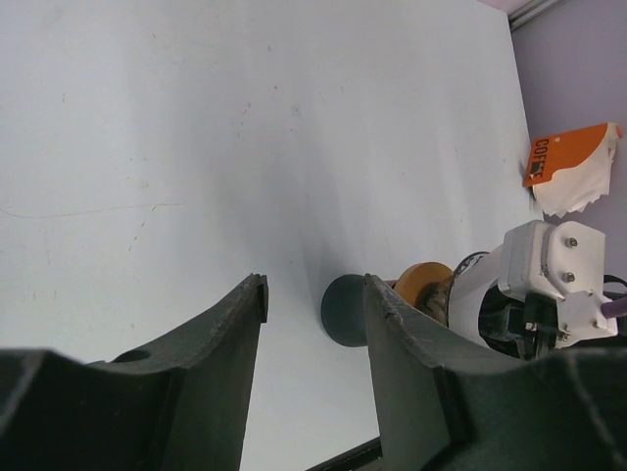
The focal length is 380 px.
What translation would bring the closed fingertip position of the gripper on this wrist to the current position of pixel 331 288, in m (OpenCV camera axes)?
(0.020, 0.044, 0.322)

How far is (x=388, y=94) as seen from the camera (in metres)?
0.578

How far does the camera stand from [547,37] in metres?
0.806

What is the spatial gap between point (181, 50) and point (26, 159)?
0.192m

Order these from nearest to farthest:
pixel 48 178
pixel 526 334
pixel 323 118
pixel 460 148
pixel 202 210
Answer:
pixel 526 334
pixel 48 178
pixel 202 210
pixel 323 118
pixel 460 148

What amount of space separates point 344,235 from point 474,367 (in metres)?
0.439

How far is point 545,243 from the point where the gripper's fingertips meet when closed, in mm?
136

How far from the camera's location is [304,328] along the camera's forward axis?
1.484ft

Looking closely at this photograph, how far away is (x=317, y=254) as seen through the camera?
0.475m

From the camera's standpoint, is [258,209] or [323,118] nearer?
[258,209]

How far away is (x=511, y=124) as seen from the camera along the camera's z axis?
75.8 cm

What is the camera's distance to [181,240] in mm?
391

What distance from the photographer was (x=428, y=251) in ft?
1.907

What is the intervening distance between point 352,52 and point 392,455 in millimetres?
556

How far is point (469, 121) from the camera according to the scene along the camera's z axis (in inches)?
26.84

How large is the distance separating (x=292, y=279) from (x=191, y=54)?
0.276 metres

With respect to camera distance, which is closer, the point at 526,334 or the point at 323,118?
the point at 526,334

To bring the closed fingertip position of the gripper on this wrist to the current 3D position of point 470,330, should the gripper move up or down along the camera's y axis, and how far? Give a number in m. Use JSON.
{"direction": "down", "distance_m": 0.057}

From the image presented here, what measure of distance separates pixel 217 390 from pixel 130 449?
32mm

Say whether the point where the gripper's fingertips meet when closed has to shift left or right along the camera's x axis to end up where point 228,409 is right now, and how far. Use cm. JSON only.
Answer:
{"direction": "left", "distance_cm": 2.0}

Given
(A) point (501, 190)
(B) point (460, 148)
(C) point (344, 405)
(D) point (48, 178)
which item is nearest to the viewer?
(D) point (48, 178)

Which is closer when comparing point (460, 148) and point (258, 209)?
point (258, 209)

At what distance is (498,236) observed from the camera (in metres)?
0.683

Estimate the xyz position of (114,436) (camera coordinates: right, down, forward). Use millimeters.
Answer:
(-26, 25, 48)

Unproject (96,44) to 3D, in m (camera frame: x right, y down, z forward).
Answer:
(-0.216, -0.189, 0.370)

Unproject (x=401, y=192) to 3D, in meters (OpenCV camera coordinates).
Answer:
(0.125, -0.067, 0.566)

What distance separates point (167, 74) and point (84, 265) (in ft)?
0.702
